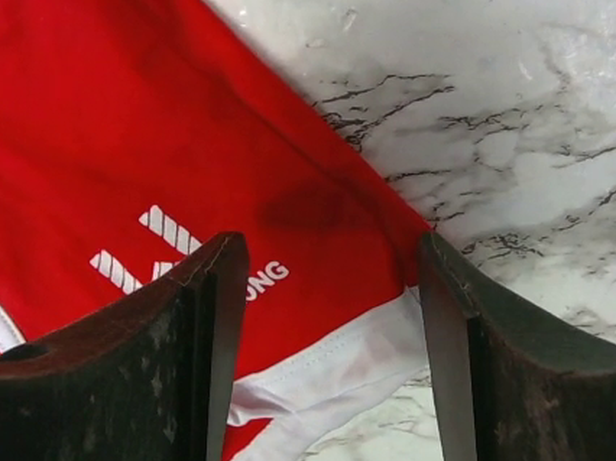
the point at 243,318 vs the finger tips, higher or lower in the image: lower
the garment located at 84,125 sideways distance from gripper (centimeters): left: 6.7
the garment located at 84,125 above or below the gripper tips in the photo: above
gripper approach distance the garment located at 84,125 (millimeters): 27
